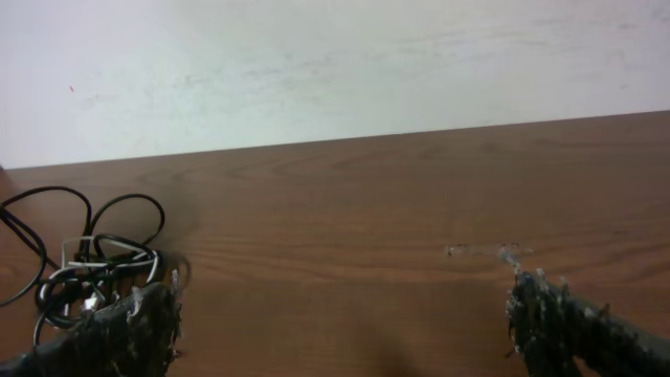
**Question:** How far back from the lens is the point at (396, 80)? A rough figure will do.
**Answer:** 56 centimetres

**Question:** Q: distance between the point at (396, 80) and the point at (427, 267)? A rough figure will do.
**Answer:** 35 centimetres

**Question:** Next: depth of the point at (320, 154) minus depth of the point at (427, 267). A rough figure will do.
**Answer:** 26 centimetres

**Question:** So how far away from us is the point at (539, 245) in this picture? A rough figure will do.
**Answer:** 32 centimetres

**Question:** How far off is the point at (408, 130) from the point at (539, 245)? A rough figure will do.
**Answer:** 33 centimetres

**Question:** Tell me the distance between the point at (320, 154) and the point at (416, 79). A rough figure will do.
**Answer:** 20 centimetres

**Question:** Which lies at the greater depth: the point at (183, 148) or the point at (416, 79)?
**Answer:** the point at (183, 148)

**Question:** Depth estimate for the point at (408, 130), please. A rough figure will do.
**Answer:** 60 centimetres

